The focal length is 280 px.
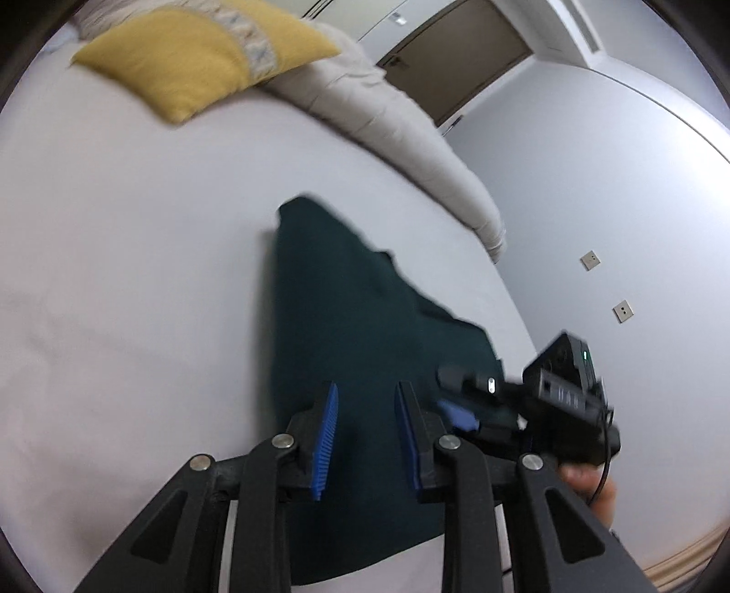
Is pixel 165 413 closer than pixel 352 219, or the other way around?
pixel 165 413

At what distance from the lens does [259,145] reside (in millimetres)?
302

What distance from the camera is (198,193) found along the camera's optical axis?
0.197 meters

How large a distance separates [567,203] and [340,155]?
4.667ft

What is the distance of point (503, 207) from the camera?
1524mm

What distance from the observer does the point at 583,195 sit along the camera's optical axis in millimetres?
1095

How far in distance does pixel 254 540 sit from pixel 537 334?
144.9cm

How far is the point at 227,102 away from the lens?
31.1cm

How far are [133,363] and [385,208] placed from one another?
1.375 feet

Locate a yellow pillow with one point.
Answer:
[205,59]

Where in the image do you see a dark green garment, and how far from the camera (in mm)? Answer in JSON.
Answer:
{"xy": [346, 329], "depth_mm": 181}

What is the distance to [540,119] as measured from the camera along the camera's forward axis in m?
1.376

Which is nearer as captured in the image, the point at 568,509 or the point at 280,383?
the point at 568,509

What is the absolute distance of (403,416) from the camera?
97mm

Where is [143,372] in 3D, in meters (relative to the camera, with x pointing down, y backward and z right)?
(0.030, -0.112, -0.116)

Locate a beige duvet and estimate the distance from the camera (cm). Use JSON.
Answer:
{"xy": [401, 137], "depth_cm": 55.0}

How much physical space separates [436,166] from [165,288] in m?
0.668

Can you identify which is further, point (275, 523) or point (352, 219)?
point (352, 219)

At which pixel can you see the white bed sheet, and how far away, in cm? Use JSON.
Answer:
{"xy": [137, 274], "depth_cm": 13.2}

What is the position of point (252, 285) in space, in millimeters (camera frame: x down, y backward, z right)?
(-22, -193, -82)

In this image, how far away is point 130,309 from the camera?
0.120m
